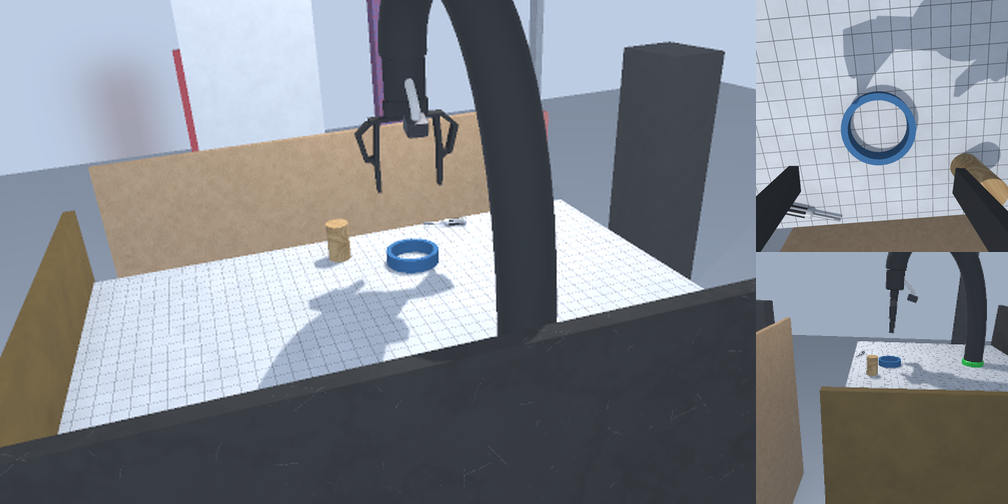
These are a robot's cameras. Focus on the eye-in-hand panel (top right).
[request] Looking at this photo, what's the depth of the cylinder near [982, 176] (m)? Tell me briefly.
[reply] From where the picture was taken, the cylinder near [982, 176] is about 0.215 m away.
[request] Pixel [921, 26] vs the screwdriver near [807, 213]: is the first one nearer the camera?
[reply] Yes.
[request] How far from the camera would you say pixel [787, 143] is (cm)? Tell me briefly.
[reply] The distance between the lens and pixel [787, 143] is 26.5 cm.
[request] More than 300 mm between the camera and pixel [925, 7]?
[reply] No.
